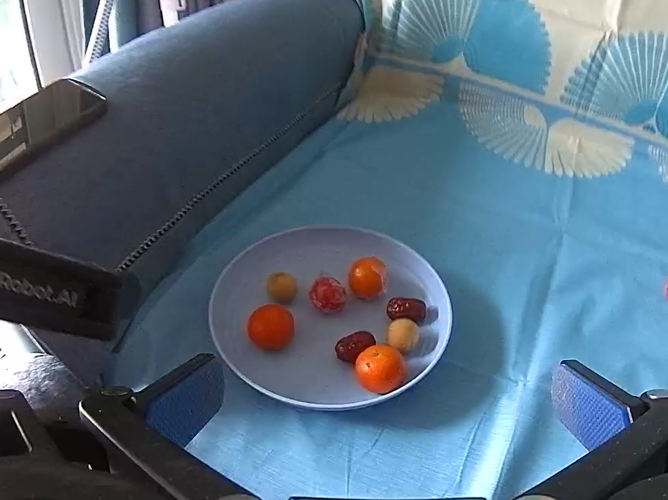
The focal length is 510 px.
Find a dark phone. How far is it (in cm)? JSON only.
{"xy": [67, 105], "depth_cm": 36.1}
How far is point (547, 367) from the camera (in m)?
0.403
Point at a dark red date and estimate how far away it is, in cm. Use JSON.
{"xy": [402, 306], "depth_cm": 42.8}
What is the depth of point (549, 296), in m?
0.472
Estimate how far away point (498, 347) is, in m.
0.422
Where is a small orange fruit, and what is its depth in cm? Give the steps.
Pixel: (270, 327)
Edge pixels: (254, 310), (288, 344)
Size in the image = sqrt((288 - 254)^2 + (344 - 310)^2) = 48 px
Real size ≈ 3.8 cm
Depth = focal length * real size / size in the image = 510 * 3.8 / 48 = 40.4 cm
